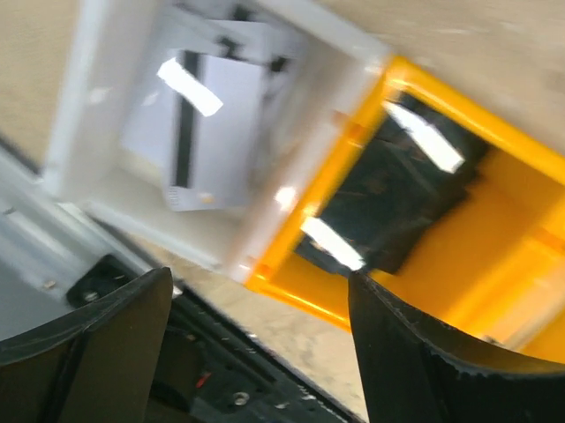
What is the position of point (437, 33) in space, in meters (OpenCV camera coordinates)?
(0.090, -0.104, 0.221)

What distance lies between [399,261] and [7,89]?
291 mm

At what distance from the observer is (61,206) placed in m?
0.286

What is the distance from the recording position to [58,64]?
9.43 inches

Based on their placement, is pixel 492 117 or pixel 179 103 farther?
pixel 179 103

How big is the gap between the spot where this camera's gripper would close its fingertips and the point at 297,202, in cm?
5.2

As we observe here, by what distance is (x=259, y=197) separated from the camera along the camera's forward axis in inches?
9.55

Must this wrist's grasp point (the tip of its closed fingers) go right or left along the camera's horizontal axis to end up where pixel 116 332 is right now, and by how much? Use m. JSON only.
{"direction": "left", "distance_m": 0.032}

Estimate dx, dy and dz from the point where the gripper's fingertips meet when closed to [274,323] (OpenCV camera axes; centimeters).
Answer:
(0.2, 7.5, 18.9)

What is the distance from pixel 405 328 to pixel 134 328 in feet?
0.240

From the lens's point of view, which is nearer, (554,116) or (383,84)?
(383,84)

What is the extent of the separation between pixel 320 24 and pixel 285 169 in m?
0.066

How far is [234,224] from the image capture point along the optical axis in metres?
0.268

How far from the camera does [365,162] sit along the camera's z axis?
0.764 feet

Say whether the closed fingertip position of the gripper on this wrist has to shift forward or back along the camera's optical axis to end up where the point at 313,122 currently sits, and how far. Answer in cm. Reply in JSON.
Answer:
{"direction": "forward", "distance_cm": 2.5}

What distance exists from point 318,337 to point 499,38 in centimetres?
26.4

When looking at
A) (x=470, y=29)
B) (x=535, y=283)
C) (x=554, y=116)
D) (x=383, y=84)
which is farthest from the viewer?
(x=554, y=116)

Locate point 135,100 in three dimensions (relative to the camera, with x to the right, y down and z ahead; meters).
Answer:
(-0.088, -0.066, 0.226)

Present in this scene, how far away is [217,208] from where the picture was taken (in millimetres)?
265

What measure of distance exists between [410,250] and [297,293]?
8.4 cm

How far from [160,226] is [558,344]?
0.289m

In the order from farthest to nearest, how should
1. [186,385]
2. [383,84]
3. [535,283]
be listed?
[186,385], [535,283], [383,84]

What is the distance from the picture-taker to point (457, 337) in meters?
0.084

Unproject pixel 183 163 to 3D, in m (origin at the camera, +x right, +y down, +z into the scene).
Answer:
(-0.063, -0.031, 0.241)

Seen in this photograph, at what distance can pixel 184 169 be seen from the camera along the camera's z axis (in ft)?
0.795

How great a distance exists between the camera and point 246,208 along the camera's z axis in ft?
0.859

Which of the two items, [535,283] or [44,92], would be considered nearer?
[535,283]
